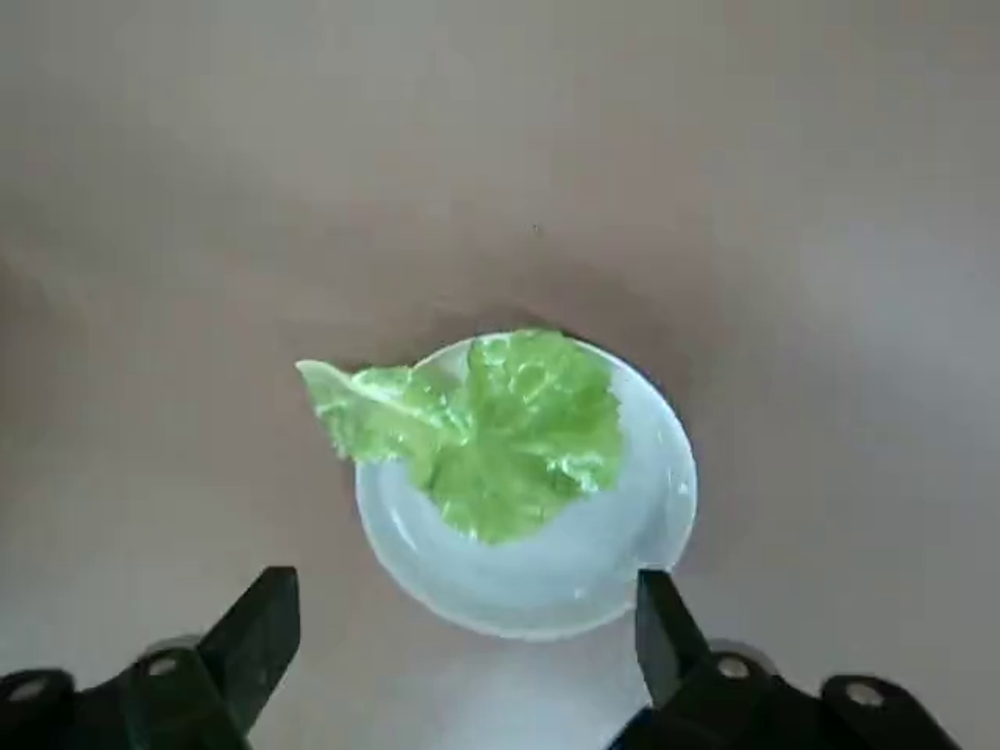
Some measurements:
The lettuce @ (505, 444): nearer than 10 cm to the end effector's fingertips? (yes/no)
no

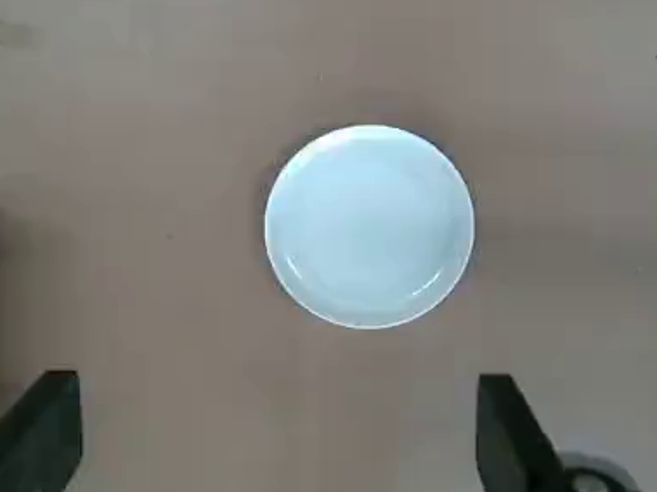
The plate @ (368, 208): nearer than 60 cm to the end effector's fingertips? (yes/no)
yes

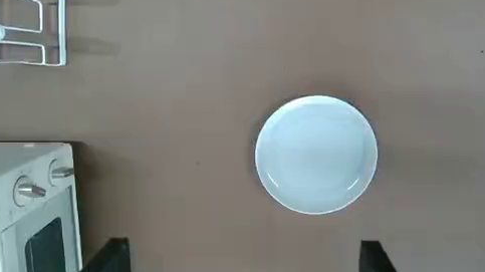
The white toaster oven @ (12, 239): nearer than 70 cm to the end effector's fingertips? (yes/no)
yes

